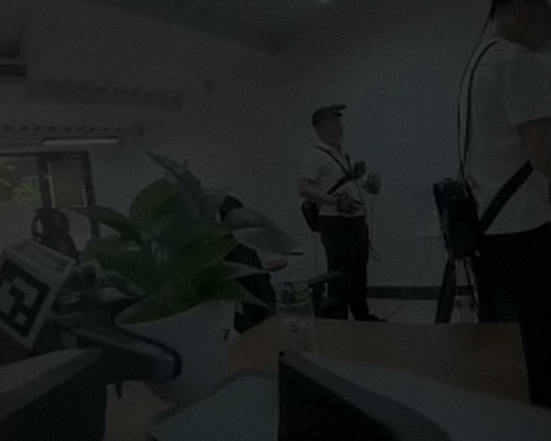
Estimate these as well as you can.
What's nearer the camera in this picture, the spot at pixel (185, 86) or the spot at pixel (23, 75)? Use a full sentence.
Of the spot at pixel (185, 86) and the spot at pixel (23, 75), nearest the camera position is the spot at pixel (23, 75).
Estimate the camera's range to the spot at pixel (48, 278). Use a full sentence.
Measured from the camera, the spot at pixel (48, 278) is 0.20 m away.
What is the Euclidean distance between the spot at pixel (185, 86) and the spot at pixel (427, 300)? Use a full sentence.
The segment joining the spot at pixel (185, 86) and the spot at pixel (427, 300) has a length of 3.87 m.
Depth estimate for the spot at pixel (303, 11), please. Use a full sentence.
The spot at pixel (303, 11) has a depth from the camera of 2.89 m.
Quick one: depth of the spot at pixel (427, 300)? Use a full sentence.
The z-distance from the camera to the spot at pixel (427, 300) is 2.79 m.
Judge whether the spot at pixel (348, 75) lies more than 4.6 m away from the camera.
no
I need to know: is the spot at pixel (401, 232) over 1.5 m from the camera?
yes
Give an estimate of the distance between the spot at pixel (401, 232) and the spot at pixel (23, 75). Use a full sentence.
Taking depth into account, the spot at pixel (401, 232) and the spot at pixel (23, 75) are 3.70 m apart.
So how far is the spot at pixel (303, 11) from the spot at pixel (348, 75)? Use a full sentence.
The spot at pixel (303, 11) and the spot at pixel (348, 75) are 0.82 m apart.
